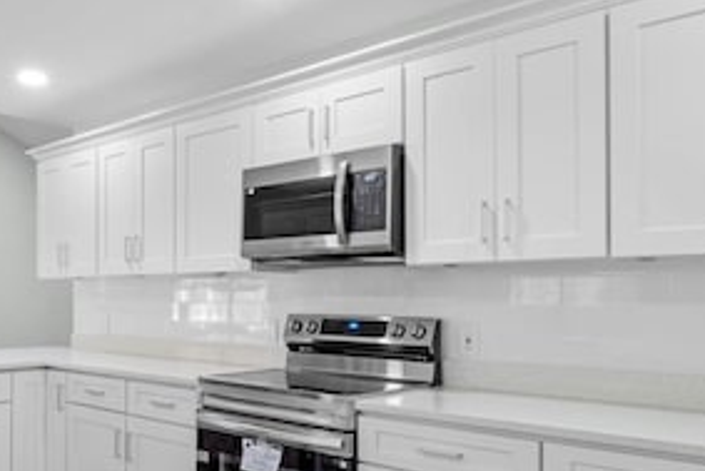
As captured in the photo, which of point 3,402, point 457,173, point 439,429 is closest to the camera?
point 439,429

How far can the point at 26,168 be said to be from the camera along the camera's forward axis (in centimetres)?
921

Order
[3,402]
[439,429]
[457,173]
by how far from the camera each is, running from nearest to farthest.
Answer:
[439,429]
[457,173]
[3,402]

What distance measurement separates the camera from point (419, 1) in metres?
3.21

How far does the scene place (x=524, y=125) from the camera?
2.74m

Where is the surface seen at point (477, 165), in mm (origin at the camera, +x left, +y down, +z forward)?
(-413, -234, 2838)

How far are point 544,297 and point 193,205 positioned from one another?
5.66 ft

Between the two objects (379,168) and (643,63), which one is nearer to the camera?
(643,63)

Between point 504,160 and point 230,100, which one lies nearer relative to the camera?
point 504,160

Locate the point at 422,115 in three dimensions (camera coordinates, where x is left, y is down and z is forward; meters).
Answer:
(-0.23, -0.43, 2.98)

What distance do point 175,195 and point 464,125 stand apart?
1.61 m

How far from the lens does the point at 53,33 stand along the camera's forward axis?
3301 mm

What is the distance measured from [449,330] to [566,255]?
0.67 m

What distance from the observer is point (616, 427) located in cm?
220

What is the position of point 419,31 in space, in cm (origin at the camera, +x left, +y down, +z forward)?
(-24, -80, 322)

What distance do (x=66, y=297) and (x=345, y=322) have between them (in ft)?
23.1

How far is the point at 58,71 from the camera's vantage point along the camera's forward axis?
3843 millimetres

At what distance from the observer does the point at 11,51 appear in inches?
137

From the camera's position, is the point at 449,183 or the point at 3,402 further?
the point at 3,402

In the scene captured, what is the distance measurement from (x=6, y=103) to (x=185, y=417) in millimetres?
2476

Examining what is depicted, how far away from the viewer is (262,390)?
9.11 feet

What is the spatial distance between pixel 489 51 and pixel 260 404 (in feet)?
4.88

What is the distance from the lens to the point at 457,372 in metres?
3.10
